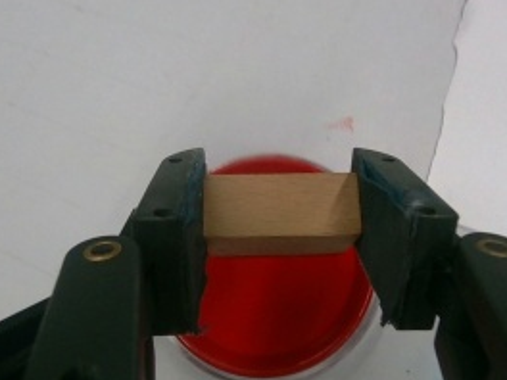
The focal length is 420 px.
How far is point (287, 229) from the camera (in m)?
0.09
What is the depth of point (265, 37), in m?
0.19
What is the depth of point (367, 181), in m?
0.09
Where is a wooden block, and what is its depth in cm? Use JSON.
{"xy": [273, 213], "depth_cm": 9.1}
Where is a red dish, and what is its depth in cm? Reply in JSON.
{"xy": [287, 302], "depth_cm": 13.5}
